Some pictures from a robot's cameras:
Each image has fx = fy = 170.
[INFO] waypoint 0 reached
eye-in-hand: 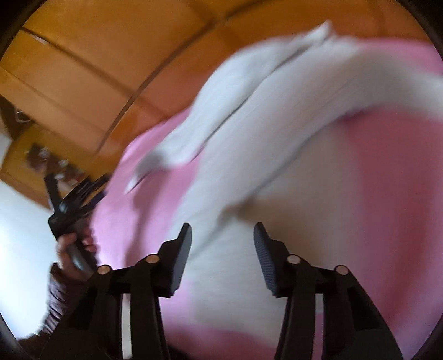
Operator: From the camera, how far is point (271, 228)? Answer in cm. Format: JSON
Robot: {"answer_cm": 16.9}
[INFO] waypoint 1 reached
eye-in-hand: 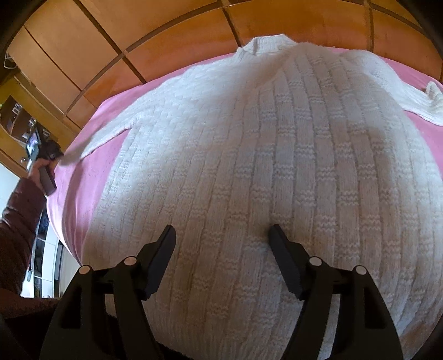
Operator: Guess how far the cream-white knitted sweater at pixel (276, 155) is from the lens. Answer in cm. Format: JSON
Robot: {"answer_cm": 13.9}
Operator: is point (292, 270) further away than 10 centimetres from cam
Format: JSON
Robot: {"answer": false}
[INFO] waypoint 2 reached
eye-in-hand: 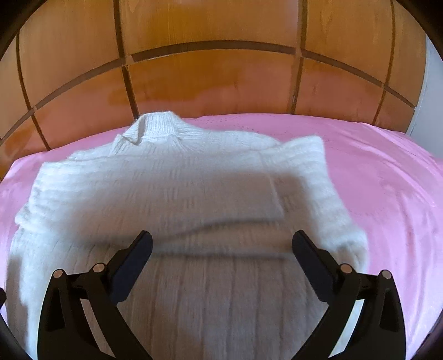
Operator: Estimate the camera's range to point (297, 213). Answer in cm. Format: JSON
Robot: {"answer_cm": 13.2}
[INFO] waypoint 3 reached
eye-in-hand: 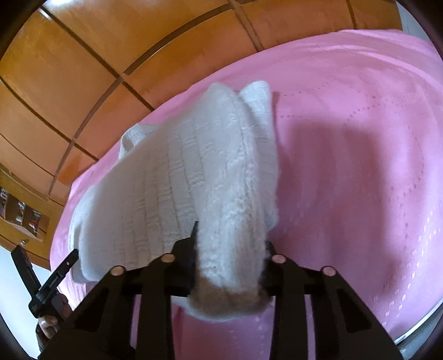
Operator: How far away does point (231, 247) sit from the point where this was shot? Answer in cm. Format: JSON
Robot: {"answer_cm": 8.1}
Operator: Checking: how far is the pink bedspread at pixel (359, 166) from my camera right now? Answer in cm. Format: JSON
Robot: {"answer_cm": 10.9}
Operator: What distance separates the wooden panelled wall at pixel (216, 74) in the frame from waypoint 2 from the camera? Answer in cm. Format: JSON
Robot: {"answer_cm": 32.2}
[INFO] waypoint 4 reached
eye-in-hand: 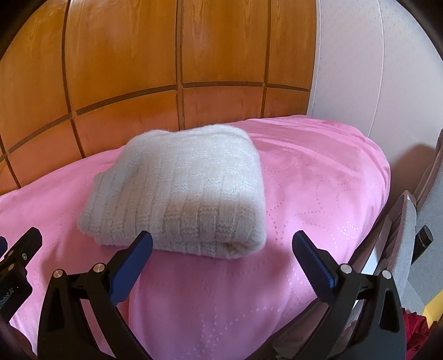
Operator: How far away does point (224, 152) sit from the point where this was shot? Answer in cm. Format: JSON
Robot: {"answer_cm": 22.3}
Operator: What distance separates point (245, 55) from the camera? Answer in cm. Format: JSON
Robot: {"answer_cm": 54.8}
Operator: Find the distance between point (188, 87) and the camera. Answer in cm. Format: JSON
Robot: {"answer_cm": 54.6}
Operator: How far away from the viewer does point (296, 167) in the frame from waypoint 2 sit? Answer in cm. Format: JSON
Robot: {"answer_cm": 16.9}
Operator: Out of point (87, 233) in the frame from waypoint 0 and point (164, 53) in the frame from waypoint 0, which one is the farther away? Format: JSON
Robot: {"answer": "point (164, 53) in the frame from waypoint 0"}
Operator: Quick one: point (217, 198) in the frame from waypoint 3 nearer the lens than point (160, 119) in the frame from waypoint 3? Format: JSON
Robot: {"answer": true}
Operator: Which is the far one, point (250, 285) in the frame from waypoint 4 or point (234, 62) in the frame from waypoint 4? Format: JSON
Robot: {"answer": "point (234, 62) in the frame from waypoint 4"}
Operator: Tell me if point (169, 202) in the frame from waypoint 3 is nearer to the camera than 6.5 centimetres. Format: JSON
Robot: {"answer": false}
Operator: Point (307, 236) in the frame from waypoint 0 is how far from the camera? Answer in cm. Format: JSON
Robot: {"answer_cm": 14.4}
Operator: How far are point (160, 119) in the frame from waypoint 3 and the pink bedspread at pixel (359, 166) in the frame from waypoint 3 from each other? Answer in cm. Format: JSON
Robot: {"answer_cm": 41.2}
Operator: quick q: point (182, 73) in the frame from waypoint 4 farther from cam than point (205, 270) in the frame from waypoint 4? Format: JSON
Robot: {"answer": true}
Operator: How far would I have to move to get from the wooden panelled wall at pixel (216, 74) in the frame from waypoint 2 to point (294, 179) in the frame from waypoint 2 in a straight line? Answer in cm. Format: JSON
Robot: {"answer_cm": 29.8}
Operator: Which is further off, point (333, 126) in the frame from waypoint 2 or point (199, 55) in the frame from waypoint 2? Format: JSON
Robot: {"answer": "point (333, 126) in the frame from waypoint 2"}
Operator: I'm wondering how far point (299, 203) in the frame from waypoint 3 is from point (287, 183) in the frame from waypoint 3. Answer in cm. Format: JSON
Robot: {"answer_cm": 2.2}
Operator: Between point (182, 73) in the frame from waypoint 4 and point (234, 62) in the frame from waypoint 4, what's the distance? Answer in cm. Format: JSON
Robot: {"answer_cm": 21.6}
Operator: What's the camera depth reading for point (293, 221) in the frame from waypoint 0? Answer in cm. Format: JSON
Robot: {"answer_cm": 15.8}
